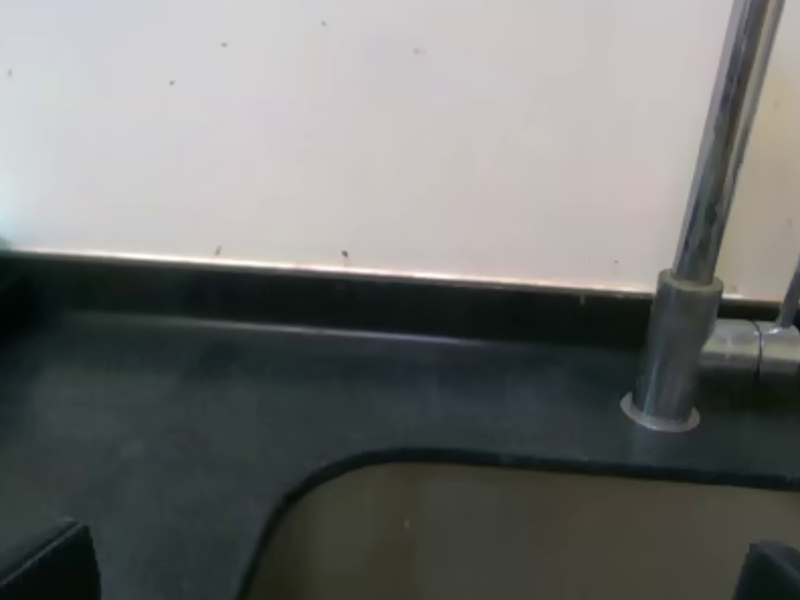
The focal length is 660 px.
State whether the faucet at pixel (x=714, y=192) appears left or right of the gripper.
right

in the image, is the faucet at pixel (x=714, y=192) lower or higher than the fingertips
higher

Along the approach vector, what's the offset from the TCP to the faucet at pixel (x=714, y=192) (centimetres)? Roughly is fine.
28

